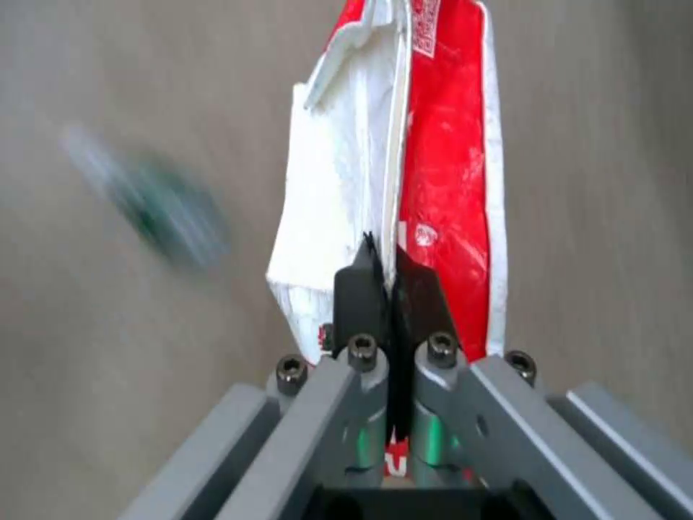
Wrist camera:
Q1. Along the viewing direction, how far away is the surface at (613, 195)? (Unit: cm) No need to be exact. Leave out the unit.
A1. 33

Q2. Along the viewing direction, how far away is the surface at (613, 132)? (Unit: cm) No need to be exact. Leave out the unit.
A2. 36

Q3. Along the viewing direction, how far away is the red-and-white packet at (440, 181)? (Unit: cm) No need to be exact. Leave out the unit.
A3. 15

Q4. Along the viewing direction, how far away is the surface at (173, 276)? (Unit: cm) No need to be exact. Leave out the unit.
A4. 37

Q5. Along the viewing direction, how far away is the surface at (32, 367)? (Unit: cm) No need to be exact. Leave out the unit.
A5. 35

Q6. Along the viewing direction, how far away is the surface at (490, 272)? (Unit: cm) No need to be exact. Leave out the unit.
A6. 14

